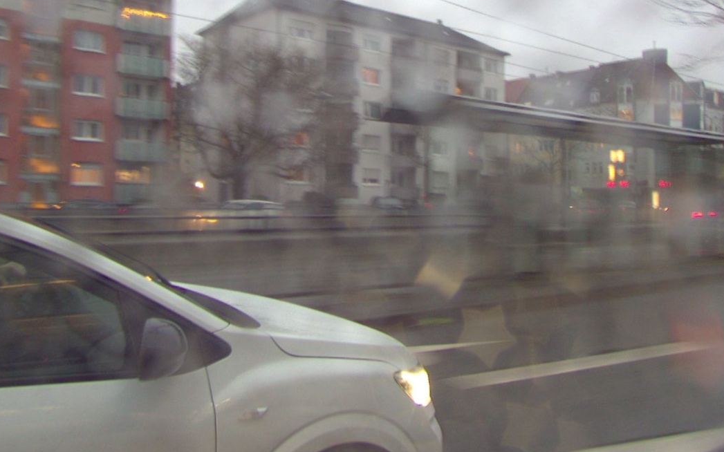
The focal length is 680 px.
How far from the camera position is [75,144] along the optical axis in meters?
39.6

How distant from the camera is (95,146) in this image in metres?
40.4

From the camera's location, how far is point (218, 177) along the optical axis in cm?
5478

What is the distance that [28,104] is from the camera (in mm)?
37854

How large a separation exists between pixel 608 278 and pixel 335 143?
458cm

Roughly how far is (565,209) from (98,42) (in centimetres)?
3649

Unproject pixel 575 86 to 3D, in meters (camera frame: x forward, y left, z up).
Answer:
(34.89, -10.67, 6.85)

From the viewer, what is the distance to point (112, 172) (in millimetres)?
41217

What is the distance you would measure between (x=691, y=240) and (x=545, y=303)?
736 cm

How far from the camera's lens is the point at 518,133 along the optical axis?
1031 centimetres

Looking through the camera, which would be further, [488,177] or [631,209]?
[631,209]

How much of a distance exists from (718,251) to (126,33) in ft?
124

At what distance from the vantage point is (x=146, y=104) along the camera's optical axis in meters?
42.3

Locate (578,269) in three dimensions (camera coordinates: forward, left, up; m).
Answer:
(10.94, -3.32, -0.63)

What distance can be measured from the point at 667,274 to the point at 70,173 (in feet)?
119

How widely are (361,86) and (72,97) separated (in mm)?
23473

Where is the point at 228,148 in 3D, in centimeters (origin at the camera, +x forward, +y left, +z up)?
(4556, 915, 509)

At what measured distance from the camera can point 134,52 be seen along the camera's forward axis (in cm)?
4283

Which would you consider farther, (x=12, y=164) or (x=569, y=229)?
(x=12, y=164)

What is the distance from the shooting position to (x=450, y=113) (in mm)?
11353

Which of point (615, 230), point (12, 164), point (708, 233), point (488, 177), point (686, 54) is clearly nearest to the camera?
point (488, 177)

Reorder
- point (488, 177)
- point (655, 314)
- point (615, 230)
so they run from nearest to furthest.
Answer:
point (655, 314) → point (488, 177) → point (615, 230)

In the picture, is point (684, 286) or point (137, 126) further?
point (137, 126)
